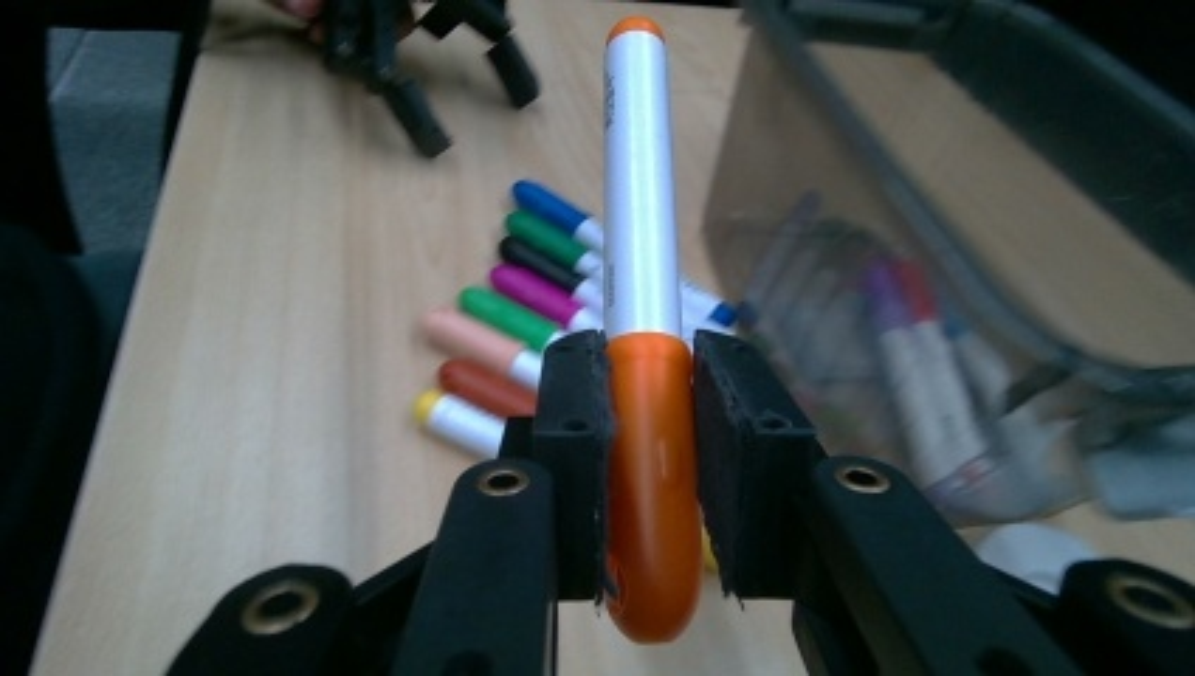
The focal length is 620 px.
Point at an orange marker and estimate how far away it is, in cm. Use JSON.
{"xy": [652, 545], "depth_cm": 9.0}
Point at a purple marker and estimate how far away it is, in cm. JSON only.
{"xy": [519, 285], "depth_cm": 27.7}
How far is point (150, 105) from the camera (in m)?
1.320
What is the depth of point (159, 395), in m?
0.230
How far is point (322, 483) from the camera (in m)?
0.220
